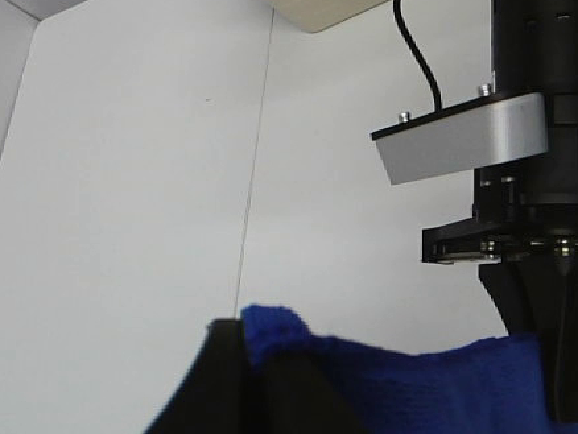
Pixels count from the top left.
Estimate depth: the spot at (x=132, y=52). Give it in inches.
40.0 in
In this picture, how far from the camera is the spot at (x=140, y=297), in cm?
84.3 cm
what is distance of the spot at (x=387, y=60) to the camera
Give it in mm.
728 mm
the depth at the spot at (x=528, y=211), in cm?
31.8 cm
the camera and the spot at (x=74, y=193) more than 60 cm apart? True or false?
true
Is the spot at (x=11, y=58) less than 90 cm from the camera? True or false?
false
